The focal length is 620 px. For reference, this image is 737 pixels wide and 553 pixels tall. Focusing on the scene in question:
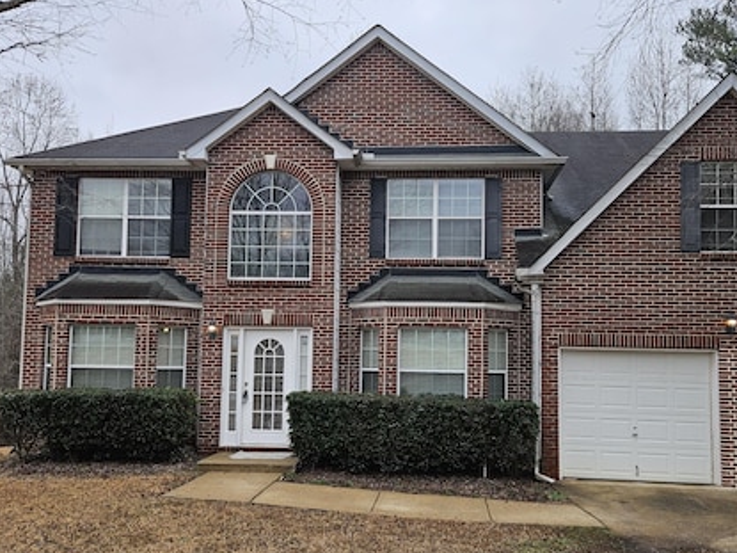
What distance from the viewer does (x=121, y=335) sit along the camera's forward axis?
11601mm

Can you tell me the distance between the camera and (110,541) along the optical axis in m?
6.20

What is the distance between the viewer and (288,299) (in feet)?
37.5

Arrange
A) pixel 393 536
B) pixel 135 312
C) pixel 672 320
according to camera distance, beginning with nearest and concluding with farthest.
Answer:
pixel 393 536 < pixel 672 320 < pixel 135 312

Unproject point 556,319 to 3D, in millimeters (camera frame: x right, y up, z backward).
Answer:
(3054, -697, -9888)

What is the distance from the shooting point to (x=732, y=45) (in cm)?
1944

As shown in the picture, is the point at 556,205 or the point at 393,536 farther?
the point at 556,205

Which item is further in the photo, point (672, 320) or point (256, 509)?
point (672, 320)

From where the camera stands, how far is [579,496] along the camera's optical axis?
338 inches

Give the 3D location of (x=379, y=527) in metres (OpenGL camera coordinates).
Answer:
(0.12, -2.82, -6.79)

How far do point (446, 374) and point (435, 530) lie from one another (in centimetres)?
422

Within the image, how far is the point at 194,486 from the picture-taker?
8.78 m

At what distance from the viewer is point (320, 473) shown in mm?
9444

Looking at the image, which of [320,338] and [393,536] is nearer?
[393,536]

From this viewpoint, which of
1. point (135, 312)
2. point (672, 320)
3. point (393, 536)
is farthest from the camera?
point (135, 312)

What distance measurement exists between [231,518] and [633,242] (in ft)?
24.1

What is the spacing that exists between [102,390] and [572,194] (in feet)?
32.1

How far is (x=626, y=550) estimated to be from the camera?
6.23 meters

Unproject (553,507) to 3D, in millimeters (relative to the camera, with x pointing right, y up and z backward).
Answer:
(2434, -3042, -7904)

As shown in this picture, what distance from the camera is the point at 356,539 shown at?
248 inches

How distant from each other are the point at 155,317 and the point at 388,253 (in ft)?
14.8

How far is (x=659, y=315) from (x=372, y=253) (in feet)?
17.0

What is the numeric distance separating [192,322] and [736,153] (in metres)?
9.91
